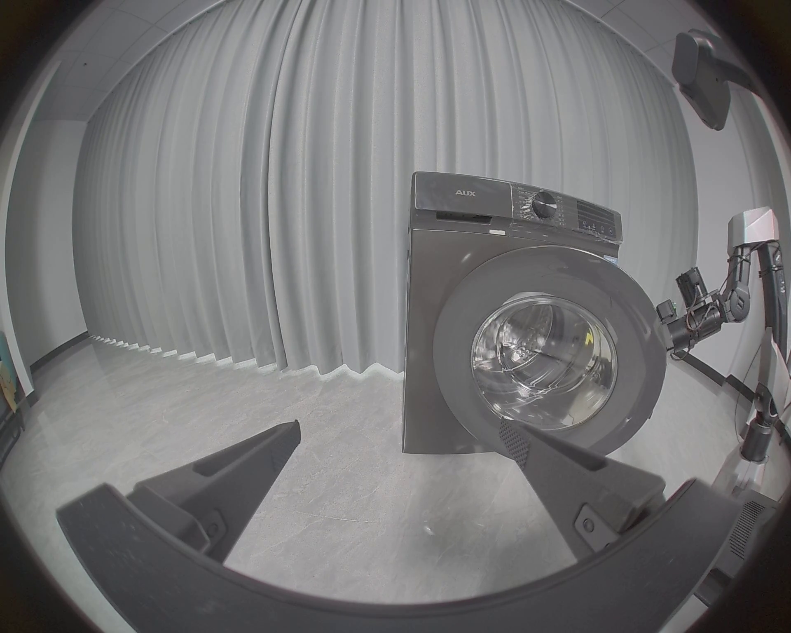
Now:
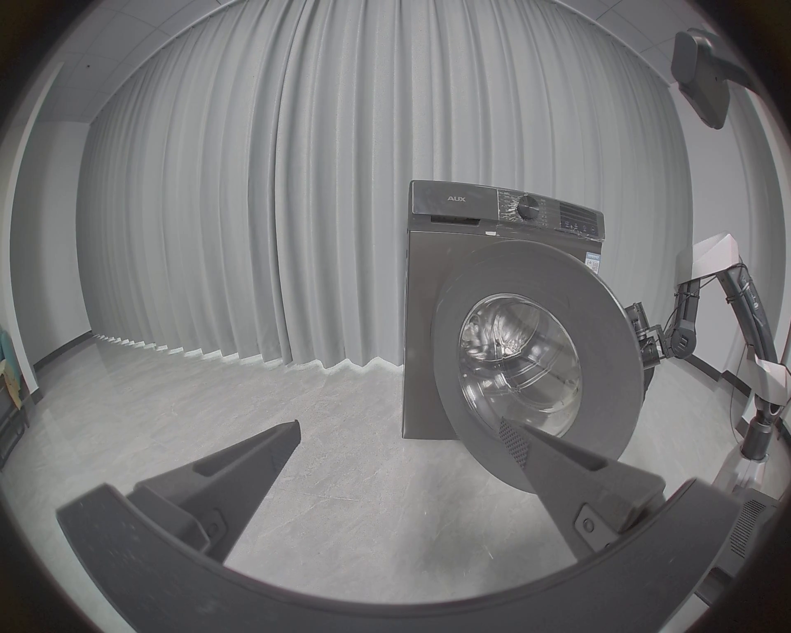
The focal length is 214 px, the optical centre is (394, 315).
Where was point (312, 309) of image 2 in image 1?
[308, 312]
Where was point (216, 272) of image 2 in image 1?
[208, 273]
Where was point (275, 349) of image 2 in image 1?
[269, 354]
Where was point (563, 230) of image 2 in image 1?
[581, 230]
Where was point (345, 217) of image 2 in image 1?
[342, 215]
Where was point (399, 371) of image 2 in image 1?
[398, 378]
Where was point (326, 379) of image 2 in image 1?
[322, 386]
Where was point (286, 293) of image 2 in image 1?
[280, 295]
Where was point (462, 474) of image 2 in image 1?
[466, 492]
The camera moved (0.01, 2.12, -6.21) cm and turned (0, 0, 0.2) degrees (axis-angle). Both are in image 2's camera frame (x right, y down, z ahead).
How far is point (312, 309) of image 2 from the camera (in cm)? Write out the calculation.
In image 1: (308, 312)
Lens distortion: small
Corrected for the turn = (308, 312) rotated by (0, 0, -0.2) degrees = (308, 312)
Shift in x = 308 − 312 = -4 px, too small to triangulate
Depth ≈ 110.6 cm
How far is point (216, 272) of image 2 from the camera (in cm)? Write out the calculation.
In image 1: (208, 273)
Lens distortion: too large to triangulate
Depth ≈ 103.0 cm
